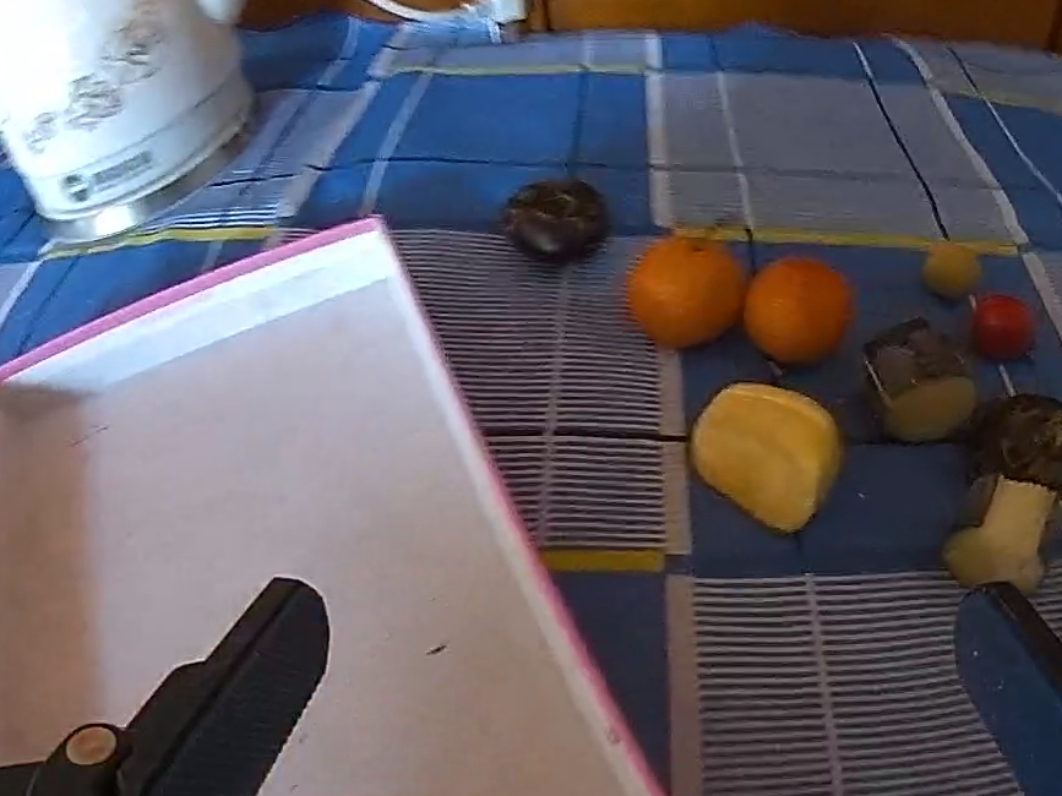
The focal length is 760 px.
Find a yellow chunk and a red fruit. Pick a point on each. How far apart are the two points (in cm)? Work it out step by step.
Yellow chunk: at (764, 446), depth ~ 22.2 cm
Red fruit: at (1002, 323), depth ~ 26.9 cm
Difference across the image ~ 11.1 cm
Depth difference = 26.9 - 22.2 = 4.7 cm
Straight-line distance = sqrt(difference across the image**2 + depth difference**2) = sqrt(11.1**2 + 4.7**2) = 12.1 cm
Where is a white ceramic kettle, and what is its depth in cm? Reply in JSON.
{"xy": [118, 92], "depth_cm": 28.7}
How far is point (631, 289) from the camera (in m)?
0.270
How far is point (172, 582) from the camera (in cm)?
19.9
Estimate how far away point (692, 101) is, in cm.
40.3
